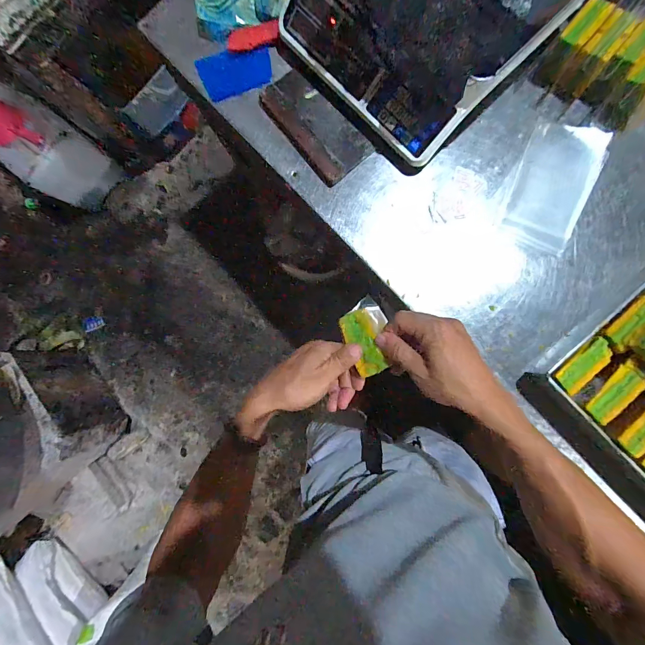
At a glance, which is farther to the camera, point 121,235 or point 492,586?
point 121,235

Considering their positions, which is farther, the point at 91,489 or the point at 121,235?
the point at 121,235

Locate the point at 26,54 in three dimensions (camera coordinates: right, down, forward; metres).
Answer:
(-0.701, -0.635, 0.794)

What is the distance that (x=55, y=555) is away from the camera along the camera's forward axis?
4.214 feet

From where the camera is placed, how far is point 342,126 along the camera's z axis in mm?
556

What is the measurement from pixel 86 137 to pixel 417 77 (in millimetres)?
1373

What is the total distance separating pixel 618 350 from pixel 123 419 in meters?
1.503

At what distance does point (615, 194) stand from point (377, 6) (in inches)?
17.74

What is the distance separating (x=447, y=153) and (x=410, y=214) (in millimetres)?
113

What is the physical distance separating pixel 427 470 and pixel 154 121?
59.61 inches

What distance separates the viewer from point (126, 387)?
55.60 inches

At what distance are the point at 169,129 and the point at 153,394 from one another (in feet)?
3.576

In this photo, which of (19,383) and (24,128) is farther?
(24,128)

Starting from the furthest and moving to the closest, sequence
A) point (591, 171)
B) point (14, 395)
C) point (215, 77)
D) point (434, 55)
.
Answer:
point (14, 395), point (215, 77), point (591, 171), point (434, 55)

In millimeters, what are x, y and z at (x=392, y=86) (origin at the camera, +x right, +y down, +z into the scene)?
(102, -344, 489)

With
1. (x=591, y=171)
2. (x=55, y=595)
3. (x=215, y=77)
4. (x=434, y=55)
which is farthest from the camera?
(x=55, y=595)

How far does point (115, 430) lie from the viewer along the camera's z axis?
4.250ft

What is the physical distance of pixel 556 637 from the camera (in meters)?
0.235

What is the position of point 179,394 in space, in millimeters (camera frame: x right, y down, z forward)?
(-619, 314, 1457)

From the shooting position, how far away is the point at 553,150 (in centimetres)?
52.0

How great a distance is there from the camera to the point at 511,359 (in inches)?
20.86

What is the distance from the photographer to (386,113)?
509 millimetres

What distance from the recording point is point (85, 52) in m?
0.871
